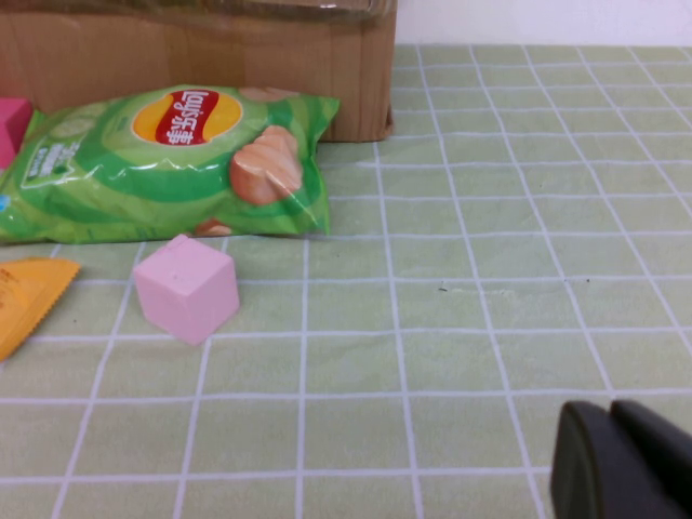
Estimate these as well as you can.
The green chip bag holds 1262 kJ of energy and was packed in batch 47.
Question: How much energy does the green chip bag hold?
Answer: The green chip bag holds 1262 kJ of energy.

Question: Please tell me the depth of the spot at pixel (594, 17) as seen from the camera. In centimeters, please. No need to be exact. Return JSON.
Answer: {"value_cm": 61}

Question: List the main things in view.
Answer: green Lay's bag, pink blocks, orange packet, brown box, dark gripper

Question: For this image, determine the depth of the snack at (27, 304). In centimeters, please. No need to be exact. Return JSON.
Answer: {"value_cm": 33}

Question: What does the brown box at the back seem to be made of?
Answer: cardboard

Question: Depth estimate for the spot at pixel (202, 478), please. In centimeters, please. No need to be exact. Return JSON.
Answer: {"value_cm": 28}

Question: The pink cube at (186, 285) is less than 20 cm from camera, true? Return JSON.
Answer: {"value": false}

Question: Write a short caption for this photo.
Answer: Snack bag and cubes on a gridded surface

